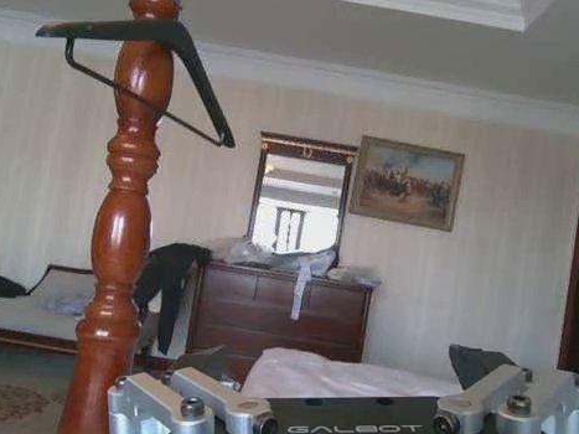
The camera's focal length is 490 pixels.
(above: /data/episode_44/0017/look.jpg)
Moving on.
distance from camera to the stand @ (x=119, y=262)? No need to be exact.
0.7 m.
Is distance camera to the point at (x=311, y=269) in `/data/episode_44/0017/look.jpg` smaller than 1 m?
No.
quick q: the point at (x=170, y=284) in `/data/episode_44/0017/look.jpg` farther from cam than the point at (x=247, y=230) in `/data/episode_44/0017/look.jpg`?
No.
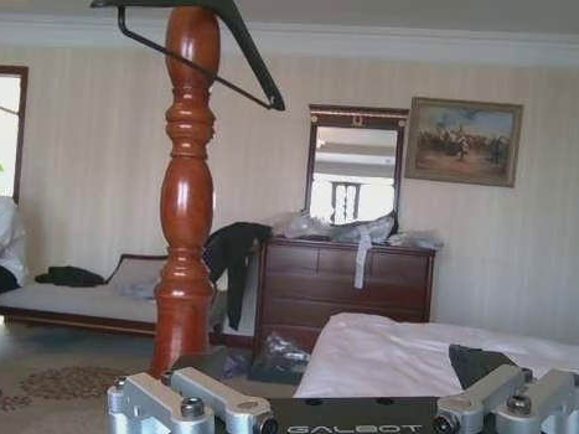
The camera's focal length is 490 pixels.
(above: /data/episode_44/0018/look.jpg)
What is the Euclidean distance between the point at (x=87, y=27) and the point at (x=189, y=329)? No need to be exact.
4.1 m.
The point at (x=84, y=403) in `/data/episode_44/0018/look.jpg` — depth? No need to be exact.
2.4 m.
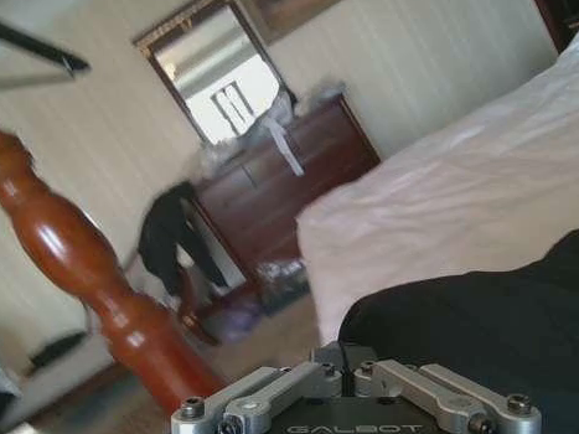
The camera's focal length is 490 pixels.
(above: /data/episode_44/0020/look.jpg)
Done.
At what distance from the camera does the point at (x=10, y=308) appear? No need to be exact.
3.7 m.
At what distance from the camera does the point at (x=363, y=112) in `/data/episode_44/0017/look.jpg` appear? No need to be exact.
3.8 m.
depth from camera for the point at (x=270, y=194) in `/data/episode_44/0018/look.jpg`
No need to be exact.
3.8 m.
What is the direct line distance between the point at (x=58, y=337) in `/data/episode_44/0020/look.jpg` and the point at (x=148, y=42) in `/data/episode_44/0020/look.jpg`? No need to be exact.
2.2 m.
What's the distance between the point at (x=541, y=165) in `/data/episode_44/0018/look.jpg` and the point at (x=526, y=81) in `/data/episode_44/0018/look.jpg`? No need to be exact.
0.6 m.
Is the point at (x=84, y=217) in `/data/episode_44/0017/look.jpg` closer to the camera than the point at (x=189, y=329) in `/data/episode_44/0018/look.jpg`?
No.
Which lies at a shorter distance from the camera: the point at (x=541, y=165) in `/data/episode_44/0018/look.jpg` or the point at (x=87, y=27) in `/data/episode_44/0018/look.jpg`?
The point at (x=541, y=165) in `/data/episode_44/0018/look.jpg`.
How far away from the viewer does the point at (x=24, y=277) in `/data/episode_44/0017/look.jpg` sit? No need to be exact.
3.8 m.
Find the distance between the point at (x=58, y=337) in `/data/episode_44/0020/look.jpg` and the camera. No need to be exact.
3.7 m.
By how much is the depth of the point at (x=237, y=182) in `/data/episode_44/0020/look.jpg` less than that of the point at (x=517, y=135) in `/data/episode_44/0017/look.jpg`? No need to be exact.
0.6 m.
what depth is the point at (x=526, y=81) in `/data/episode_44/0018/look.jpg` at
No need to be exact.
3.6 m.
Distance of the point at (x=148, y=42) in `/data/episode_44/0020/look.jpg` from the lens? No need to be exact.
3.4 m.
